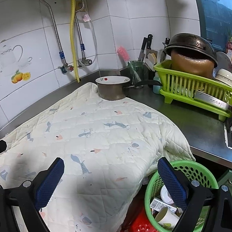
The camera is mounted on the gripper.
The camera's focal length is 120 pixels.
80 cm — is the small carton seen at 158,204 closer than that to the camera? yes
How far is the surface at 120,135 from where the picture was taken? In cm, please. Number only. 41.5
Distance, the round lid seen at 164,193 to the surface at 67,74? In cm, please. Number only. 75.7
